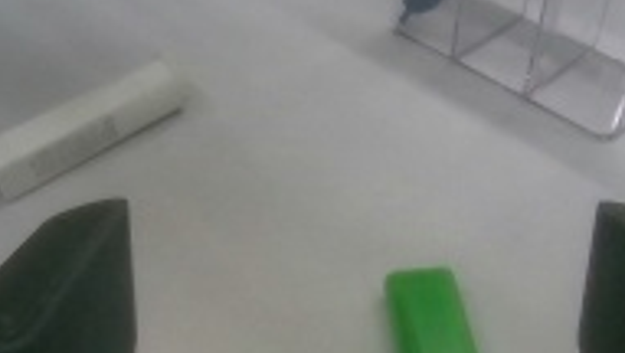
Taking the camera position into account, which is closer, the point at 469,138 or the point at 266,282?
the point at 266,282

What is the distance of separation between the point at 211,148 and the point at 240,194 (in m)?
0.032

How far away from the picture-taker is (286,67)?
34.7cm

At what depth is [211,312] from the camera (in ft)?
0.797

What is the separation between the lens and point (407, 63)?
349 millimetres

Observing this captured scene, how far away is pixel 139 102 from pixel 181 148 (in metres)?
0.026

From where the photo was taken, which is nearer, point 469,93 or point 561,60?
point 561,60

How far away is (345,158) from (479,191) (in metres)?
0.056

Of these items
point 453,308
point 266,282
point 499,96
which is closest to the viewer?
point 453,308

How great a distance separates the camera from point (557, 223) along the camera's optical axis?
272 millimetres

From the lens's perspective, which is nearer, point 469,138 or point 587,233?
point 587,233

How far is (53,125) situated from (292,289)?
120mm

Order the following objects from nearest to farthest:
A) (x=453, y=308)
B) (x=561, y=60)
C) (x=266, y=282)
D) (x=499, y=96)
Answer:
1. (x=453, y=308)
2. (x=266, y=282)
3. (x=561, y=60)
4. (x=499, y=96)

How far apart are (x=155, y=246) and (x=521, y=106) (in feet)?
0.571

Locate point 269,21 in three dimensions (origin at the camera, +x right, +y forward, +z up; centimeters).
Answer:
(-2.3, 37.8, 8.2)

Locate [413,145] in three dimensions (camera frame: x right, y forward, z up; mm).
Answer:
(43, 305, 13)

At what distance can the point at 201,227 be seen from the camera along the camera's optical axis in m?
0.272

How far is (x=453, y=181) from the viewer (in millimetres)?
289

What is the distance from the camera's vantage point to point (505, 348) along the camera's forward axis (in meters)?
0.232

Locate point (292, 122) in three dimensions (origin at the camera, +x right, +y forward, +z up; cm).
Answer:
(-0.9, 31.7, 2.4)

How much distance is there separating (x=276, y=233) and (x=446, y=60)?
0.137m

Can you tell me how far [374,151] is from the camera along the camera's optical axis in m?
0.302

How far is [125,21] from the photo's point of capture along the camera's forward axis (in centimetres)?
38.0
